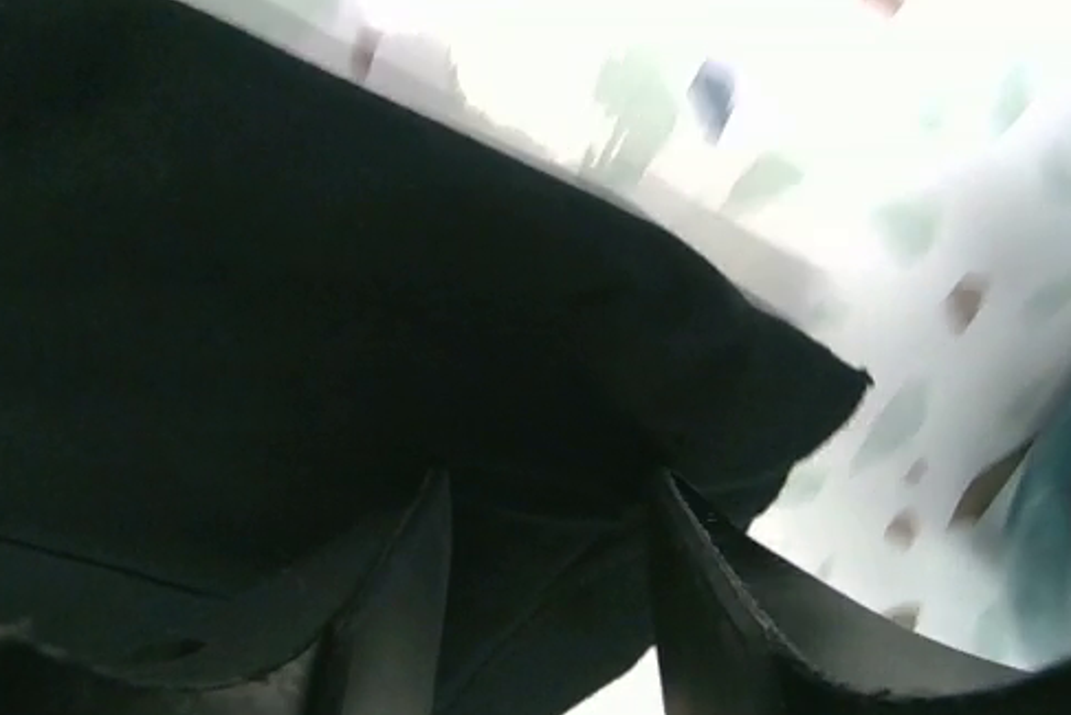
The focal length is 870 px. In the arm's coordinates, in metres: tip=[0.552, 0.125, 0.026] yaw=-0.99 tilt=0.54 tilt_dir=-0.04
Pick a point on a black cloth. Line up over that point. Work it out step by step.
Black cloth: at (172, 295)
Spot straight below the gripper: (535, 469)
Error right in the image ≈ -0.053 m
Error up in the image ≈ 0.037 m
Image right, in the arm's axes = (cos(yaw), sin(yaw)) = (cos(-0.99), sin(-0.99)) = (0.549, -0.836)
Image up, in the arm's axes = (-sin(yaw), cos(yaw)) = (0.836, 0.549)
Move = error right · image right + error up · image up = -0.053 · (0.549, -0.836) + 0.037 · (0.836, 0.549) = (0.002, 0.065) m
Target = tip + move = (0.552, 0.125) + (0.002, 0.065) = (0.554, 0.190) m
Length of the move = √(0.002² + 0.065²) = 0.065 m
Lined up before moving (within 0.02 m)? 0.065 ≥ 0.02, so no
